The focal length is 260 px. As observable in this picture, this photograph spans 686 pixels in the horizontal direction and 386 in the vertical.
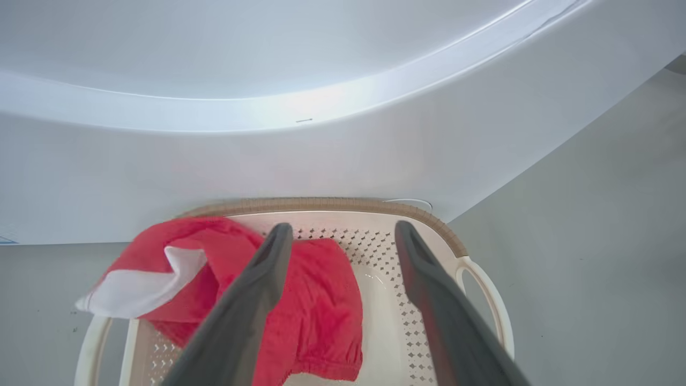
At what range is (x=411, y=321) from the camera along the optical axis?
0.302m

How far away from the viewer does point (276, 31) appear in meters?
0.135

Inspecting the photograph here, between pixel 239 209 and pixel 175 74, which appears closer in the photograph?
pixel 175 74

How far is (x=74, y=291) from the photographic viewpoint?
283 millimetres

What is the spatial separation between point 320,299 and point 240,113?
193mm

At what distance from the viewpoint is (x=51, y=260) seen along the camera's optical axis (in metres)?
0.286

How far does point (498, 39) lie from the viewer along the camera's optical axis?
12.6 cm

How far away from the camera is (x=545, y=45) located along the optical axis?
12.3 centimetres

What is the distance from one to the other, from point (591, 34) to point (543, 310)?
0.480 metres

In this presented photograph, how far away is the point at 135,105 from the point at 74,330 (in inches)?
10.94

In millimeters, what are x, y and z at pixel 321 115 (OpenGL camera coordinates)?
(-14, 58, -166)

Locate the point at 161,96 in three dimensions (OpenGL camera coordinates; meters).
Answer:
(-0.115, 0.070, -0.161)

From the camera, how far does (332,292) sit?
0.916 ft

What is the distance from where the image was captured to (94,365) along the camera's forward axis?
0.159 m

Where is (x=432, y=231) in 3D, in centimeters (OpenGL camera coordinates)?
(9.1, -2.6, -26.8)

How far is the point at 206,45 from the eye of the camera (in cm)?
14.1

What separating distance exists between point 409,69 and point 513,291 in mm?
447

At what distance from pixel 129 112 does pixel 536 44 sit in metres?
0.239

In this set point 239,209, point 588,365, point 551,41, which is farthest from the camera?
point 588,365

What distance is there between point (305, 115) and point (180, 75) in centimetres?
7.8

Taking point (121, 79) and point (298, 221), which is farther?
point (298, 221)

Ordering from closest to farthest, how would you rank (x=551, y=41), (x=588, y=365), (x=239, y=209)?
(x=551, y=41)
(x=239, y=209)
(x=588, y=365)

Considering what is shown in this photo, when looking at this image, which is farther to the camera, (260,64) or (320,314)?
(320,314)
